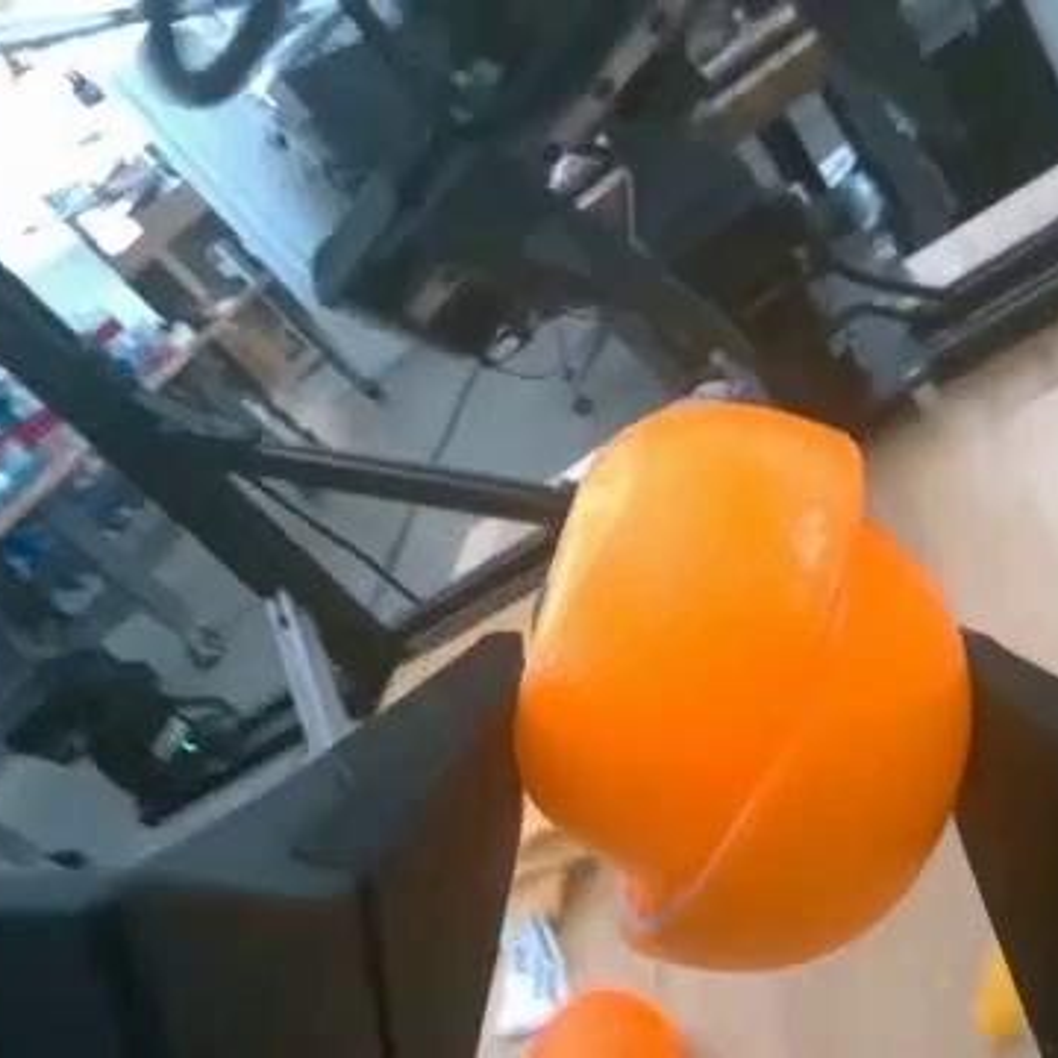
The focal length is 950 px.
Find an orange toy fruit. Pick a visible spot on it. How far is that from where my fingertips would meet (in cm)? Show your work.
Where the fingertips would meet: pixel (750, 682), depth ~ 10.9 cm
Orange toy fruit: pixel (742, 695), depth ~ 8.5 cm
Forward = object depth - fingertip depth = 8.5 - 10.9 = -2.4 cm
Right of the fingertips ~ -0.3 cm
Down from the fingertips ~ -0.3 cm
Straight-line distance = sqrt(forward**2 + right**2 + down**2) = sqrt((-2.4)**2 + (-0.3)**2 + (-0.3)**2) = 2.4 cm
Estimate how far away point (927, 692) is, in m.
0.09
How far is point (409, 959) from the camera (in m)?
0.06
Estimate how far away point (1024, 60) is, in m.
2.04
